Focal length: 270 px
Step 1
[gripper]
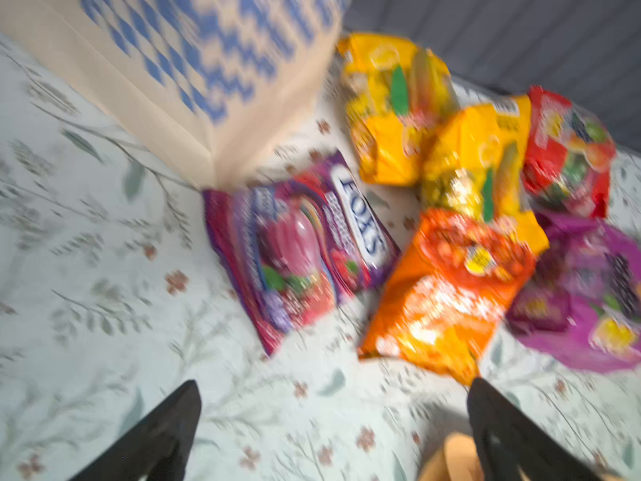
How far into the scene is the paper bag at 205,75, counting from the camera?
136 millimetres

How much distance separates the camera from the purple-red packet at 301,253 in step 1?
220 millimetres

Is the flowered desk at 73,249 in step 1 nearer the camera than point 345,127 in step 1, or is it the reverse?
the flowered desk at 73,249 in step 1

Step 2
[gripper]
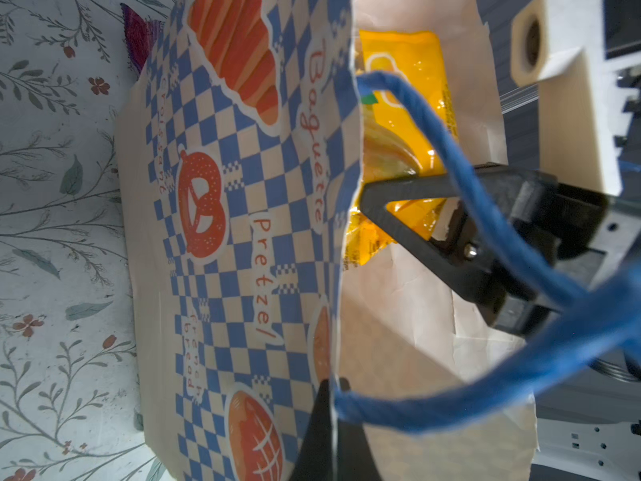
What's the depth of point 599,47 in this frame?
102 millimetres

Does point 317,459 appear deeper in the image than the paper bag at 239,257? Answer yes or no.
no

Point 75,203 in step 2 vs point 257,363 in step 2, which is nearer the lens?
point 257,363 in step 2

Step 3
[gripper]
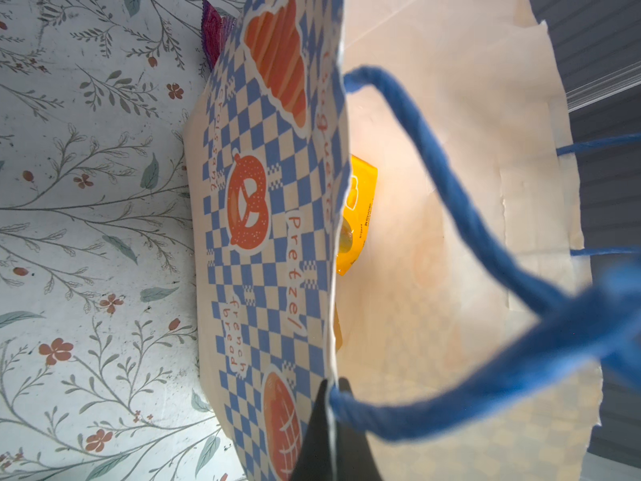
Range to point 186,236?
288 millimetres

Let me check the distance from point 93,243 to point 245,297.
192 millimetres

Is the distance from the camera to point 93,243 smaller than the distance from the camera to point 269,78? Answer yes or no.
no

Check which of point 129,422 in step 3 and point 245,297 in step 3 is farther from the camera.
point 129,422 in step 3

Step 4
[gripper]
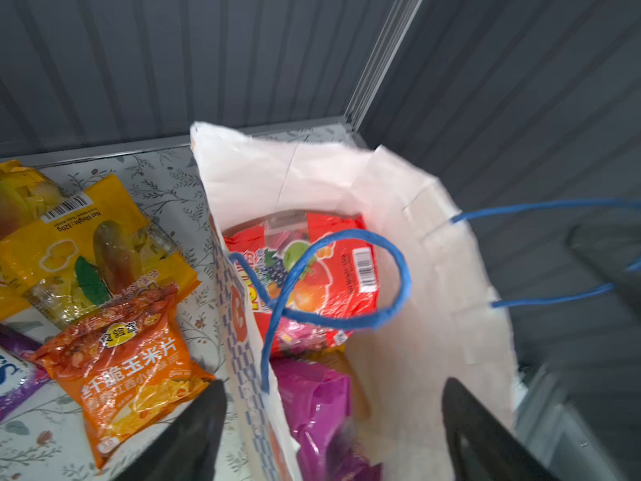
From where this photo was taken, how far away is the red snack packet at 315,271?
293 millimetres

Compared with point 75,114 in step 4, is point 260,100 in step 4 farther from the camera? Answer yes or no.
yes

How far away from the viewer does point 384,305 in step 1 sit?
234 millimetres

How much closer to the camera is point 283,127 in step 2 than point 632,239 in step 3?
468 millimetres

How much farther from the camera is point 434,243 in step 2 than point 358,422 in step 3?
87 millimetres

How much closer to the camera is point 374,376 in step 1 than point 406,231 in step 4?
41 millimetres

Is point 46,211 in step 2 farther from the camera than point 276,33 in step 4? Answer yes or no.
no

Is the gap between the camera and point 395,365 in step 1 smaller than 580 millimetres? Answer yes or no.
yes

